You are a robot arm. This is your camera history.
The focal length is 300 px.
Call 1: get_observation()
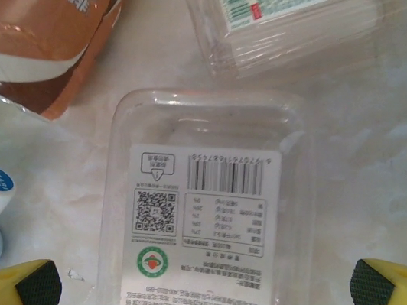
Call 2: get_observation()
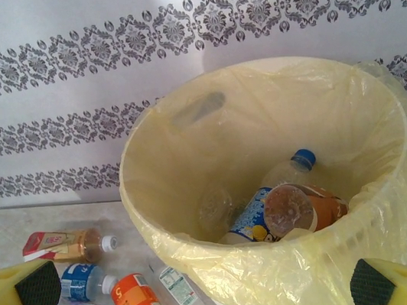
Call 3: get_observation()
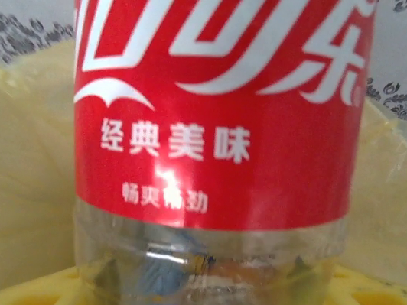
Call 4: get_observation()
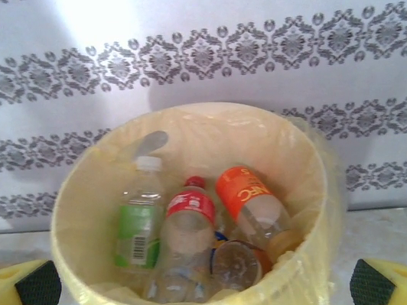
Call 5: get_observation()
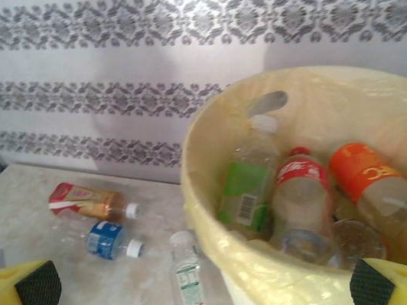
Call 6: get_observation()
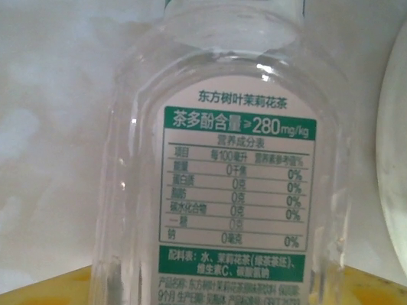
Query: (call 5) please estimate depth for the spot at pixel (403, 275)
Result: 7.8 cm
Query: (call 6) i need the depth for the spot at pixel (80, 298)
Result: 6.6 cm
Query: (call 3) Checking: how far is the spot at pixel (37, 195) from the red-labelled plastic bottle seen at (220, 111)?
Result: 21.4 cm
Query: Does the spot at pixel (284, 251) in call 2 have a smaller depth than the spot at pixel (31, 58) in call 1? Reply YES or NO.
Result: NO
